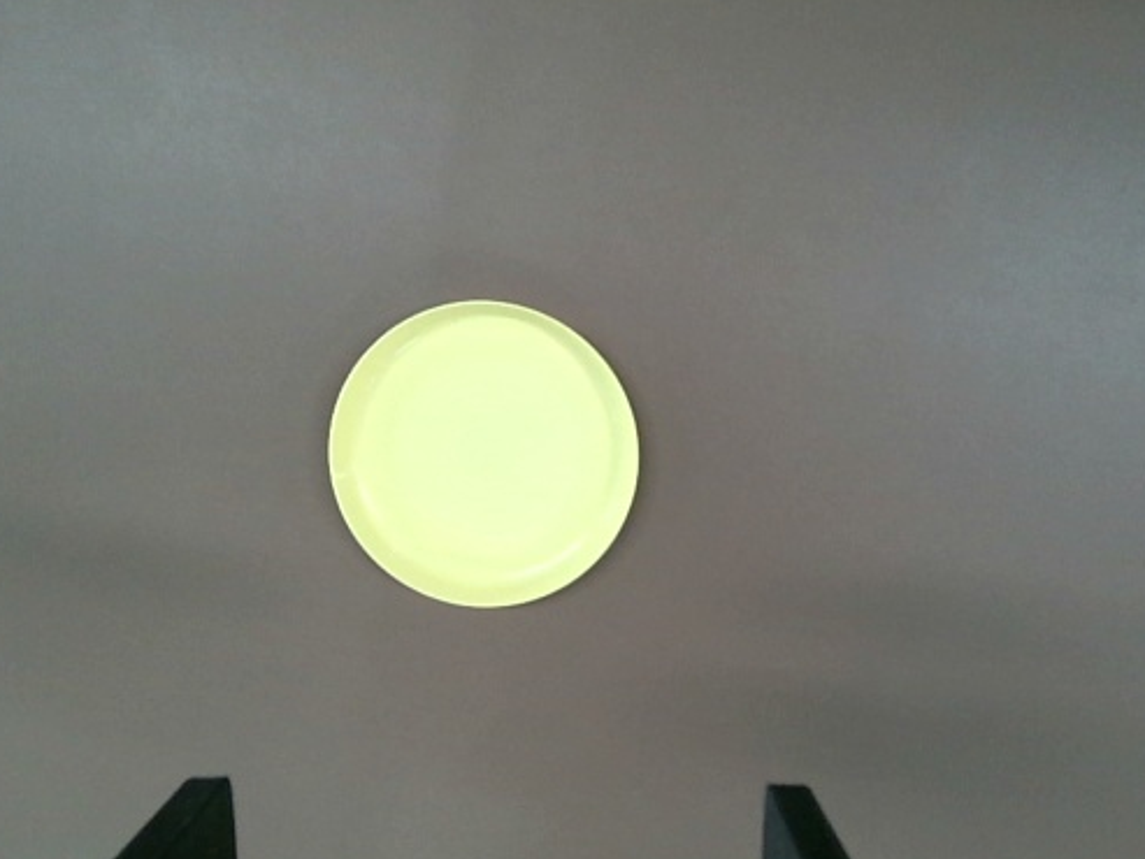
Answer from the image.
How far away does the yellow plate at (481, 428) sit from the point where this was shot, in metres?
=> 0.547 m
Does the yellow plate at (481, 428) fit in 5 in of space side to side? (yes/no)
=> no
